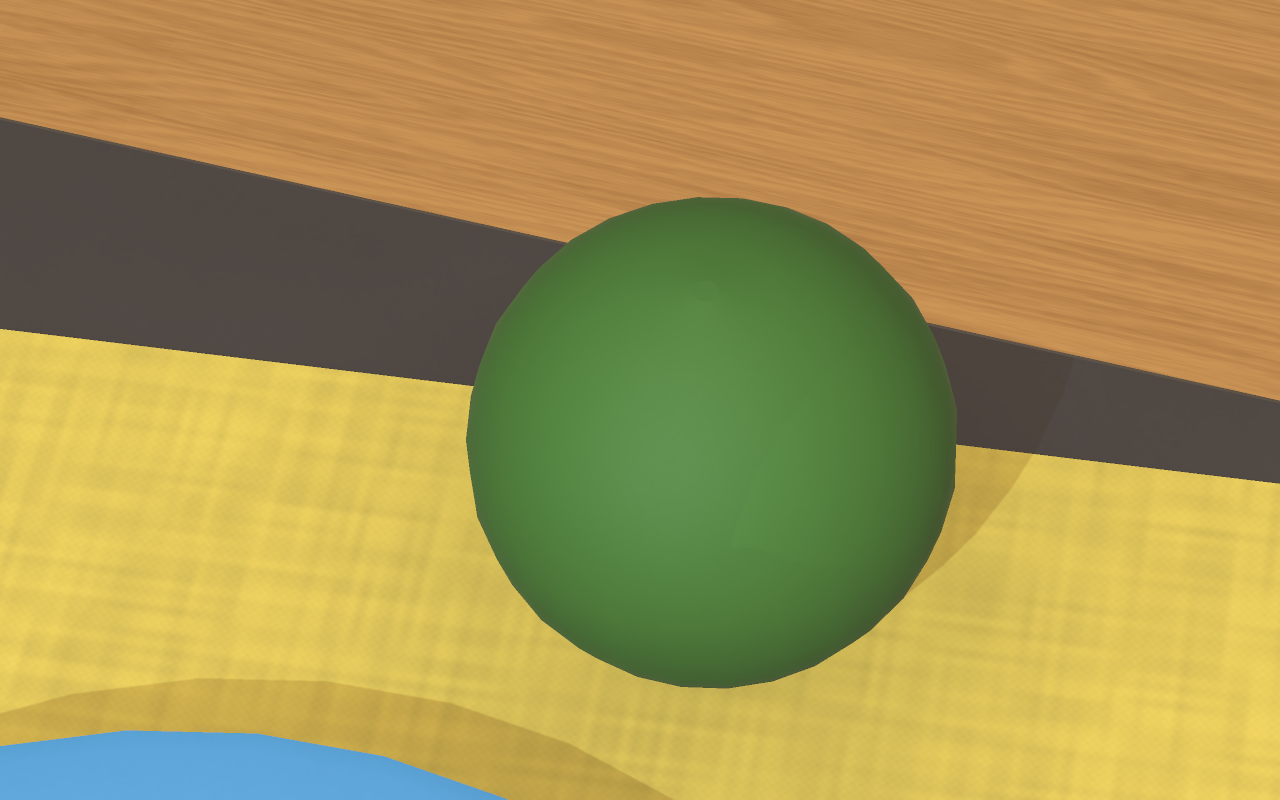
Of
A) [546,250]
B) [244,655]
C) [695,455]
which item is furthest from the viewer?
[546,250]

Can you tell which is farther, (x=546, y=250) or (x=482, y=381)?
(x=546, y=250)

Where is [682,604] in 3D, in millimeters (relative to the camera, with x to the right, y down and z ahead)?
(6, 27, 559)

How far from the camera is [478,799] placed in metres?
0.572

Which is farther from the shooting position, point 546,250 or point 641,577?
point 546,250

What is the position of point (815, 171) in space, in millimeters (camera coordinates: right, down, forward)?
(75, -98, 1840)

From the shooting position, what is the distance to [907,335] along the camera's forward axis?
22.37 inches

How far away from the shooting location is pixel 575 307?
1.846 ft

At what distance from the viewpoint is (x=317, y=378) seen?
25.01 inches

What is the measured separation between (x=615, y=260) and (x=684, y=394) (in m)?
0.024

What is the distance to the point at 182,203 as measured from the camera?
657mm

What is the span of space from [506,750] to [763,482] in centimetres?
6.7

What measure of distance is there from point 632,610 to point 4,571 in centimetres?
10.6

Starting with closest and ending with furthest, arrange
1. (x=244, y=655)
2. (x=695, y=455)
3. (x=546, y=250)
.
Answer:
1. (x=695, y=455)
2. (x=244, y=655)
3. (x=546, y=250)

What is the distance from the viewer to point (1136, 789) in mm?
588

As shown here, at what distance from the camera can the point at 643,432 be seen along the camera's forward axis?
0.552 metres

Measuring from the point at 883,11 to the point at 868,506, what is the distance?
4.427 feet

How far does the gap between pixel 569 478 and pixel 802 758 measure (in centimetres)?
6.2

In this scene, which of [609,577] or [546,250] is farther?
[546,250]

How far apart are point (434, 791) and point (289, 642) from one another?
0.148 ft

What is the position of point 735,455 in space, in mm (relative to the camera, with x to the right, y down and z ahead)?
(12, 7, 551)

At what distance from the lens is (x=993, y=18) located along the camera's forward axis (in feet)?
6.194

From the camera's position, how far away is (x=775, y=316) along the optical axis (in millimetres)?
556
